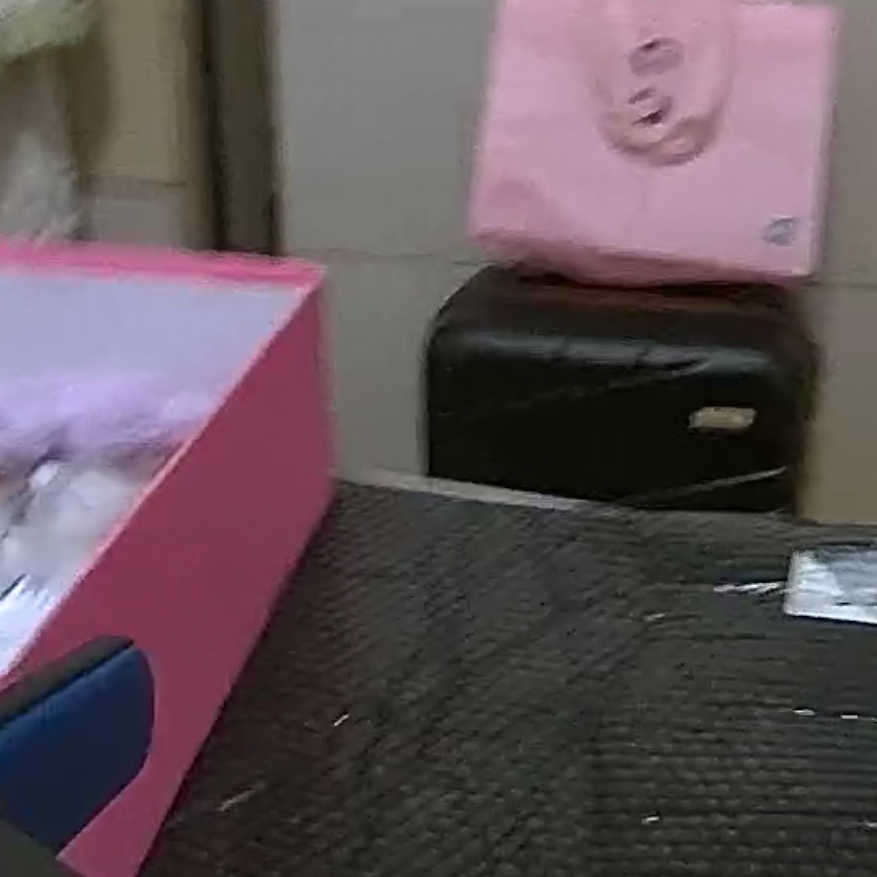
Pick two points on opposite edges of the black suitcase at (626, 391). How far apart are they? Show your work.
Physical size ≈ 34.5 cm
Edge pixels: (426, 377), (811, 404)
Size in pixels = √((811 - 426)² + (404 - 377)²) = 386 px
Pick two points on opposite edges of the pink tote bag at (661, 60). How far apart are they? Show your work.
Physical size ≈ 31.6 cm
Edge pixels: (492, 44), (833, 78)
Size in pixels = √((833 - 492)² + (78 - 44)²) = 343 px
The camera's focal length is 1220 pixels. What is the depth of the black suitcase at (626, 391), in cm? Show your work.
Depth = focal length · physical size / size in pixels = 1220 · 34.5 / 386 = 109.0 cm
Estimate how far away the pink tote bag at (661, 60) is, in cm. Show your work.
Depth = focal length · physical size / size in pixels = 1220 · 31.6 / 343 = 112.4 cm
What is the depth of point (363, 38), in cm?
120.2
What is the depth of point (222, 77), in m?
1.448
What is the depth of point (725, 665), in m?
0.447
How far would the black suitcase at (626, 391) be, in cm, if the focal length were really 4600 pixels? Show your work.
Depth = focal length · physical size / size in pixels = 4600 · 34.5 / 386 = 411.1 cm
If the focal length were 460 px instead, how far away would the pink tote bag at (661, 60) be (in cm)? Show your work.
Depth = focal length · physical size / size in pixels = 460 · 31.6 / 343 = 42.4 cm
